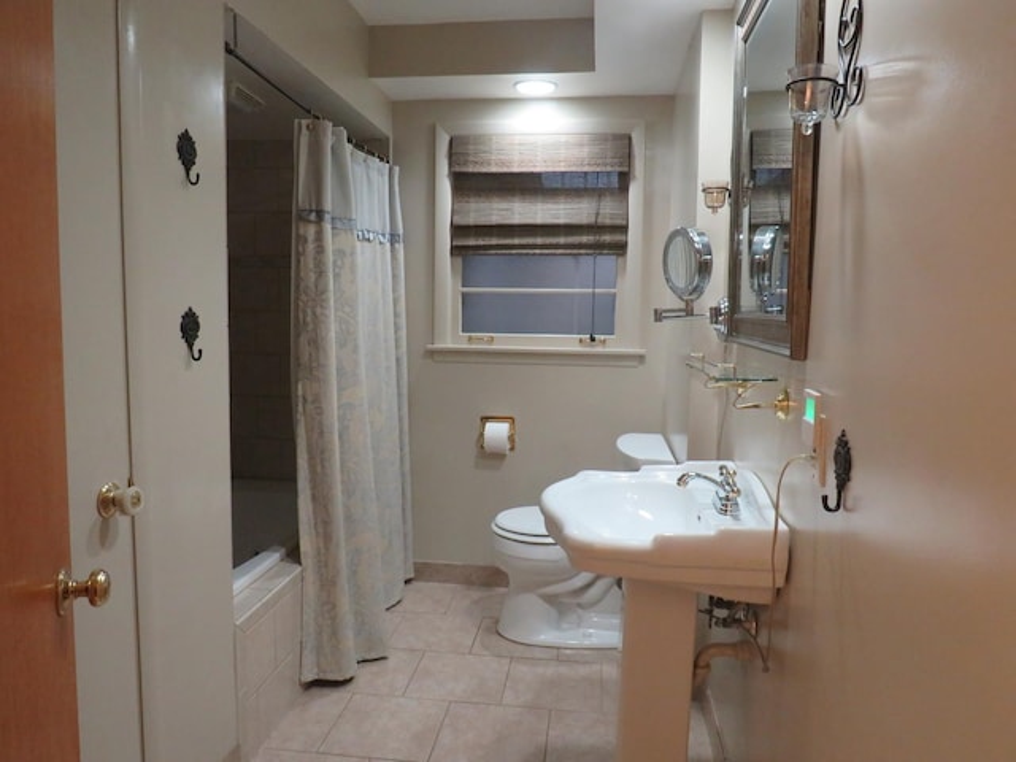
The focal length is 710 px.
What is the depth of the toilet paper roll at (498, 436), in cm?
333.0
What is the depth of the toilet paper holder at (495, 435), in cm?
341.4
